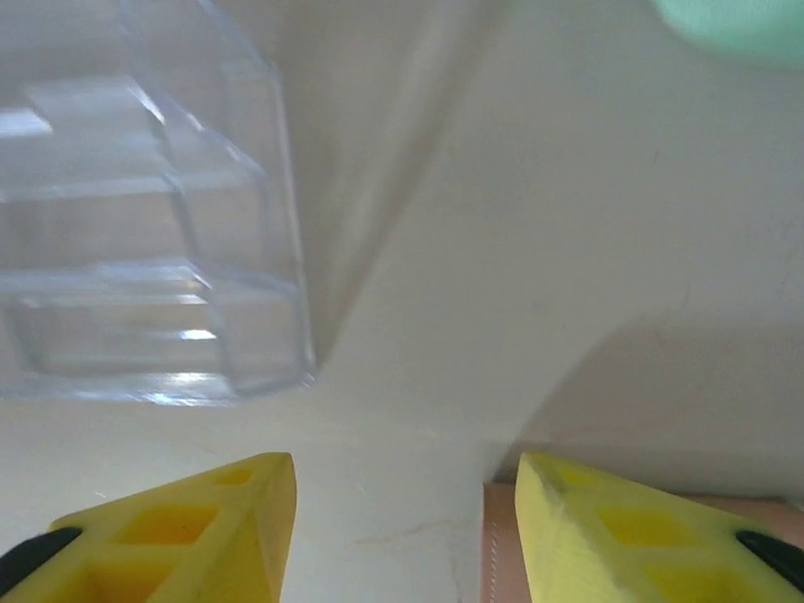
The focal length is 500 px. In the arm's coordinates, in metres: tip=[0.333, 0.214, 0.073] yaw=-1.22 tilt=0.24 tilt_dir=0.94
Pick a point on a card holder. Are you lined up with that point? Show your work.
Card holder: at (500, 559)
Spot straight below the gripper: (432, 361)
Gap right in the image ≈ 0.025 m
Gap up in the image ≈ -0.071 m
Image right, in the arm's axes = (cos(yaw), sin(yaw)) = (cos(-1.22), sin(-1.22)) = (0.344, -0.939)
Image up, in the arm's axes = (-sin(yaw), cos(yaw)) = (0.939, 0.344)
Move = gap right × image right + gap up × image up = 0.025 × (0.344, -0.939) + (-0.071) × (0.939, 0.344) = (-0.058, -0.048) m
New position = tip + move = (0.333, 0.214) + (-0.058, -0.048) = (0.275, 0.166) m
Distance to move = √((-0.058)² + (-0.048)²) = 0.075 m
Lined up (within 0.02 m)? 0.075 ≥ 0.02, so no
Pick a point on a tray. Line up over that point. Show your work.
Tray: at (138, 239)
Spot straight below the gripper: (432, 361)
Gap right in the image ≈ -0.093 m
Gap up in the image ≈ 0.035 m
Image right, in the arm's axes = (cos(yaw), sin(yaw)) = (cos(-1.22), sin(-1.22)) = (0.344, -0.939)
Image up, in the arm's axes = (-sin(yaw), cos(yaw)) = (0.939, 0.344)
Move = gap right × image right + gap up × image up = -0.093 × (0.344, -0.939) + 0.035 × (0.939, 0.344) = (0.001, 0.099) m
New position = tip + move = (0.333, 0.214) + (0.001, 0.099) = (0.334, 0.313) m
Distance to move = √(0.001² + 0.099²) = 0.099 m
Already lined up (within 0.02 m)? 0.099 ≥ 0.02, so no
